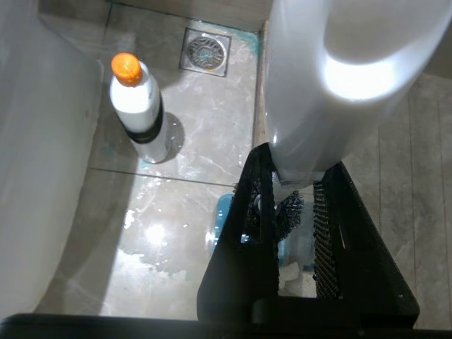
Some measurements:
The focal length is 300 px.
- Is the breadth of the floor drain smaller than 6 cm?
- nope
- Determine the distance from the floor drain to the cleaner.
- 34.6 cm
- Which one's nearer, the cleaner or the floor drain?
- the cleaner
